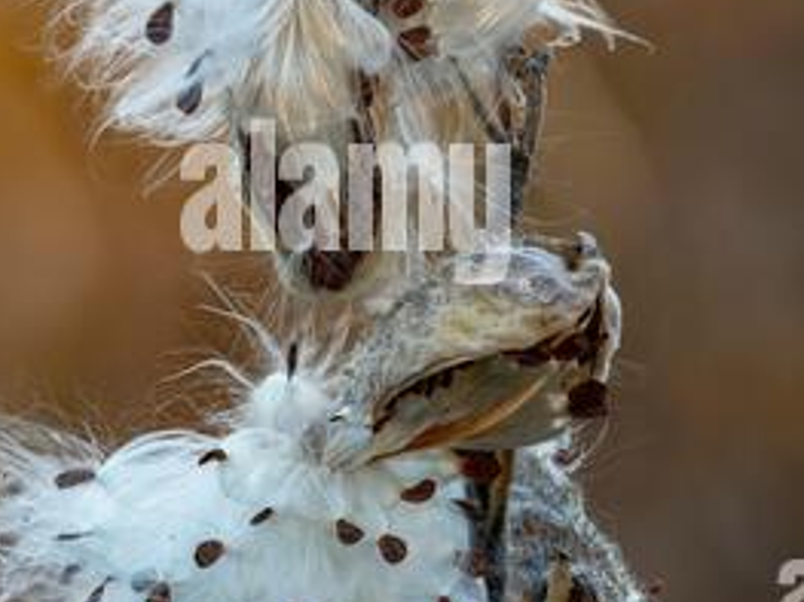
Operator: What's the range from the camera to the dried pod husk located at [481, 356]? I need it in centimetres. Digits only.
Robot: 67.4
